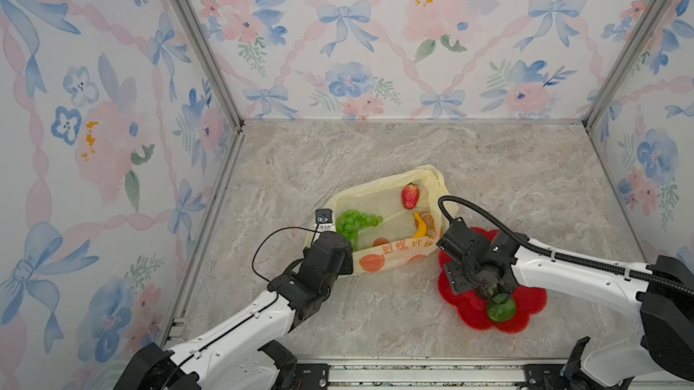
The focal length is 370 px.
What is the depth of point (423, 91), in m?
1.181
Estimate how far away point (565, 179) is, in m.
1.088
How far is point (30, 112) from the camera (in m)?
0.535
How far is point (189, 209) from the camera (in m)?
0.992
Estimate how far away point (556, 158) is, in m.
1.139
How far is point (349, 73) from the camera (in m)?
1.126
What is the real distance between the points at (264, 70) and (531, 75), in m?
0.812
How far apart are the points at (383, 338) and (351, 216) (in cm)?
29.7
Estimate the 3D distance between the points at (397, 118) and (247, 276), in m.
0.662
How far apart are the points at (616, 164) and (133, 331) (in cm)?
132.0
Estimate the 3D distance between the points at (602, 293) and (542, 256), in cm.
9.4
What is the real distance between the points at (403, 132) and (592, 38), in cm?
60.6
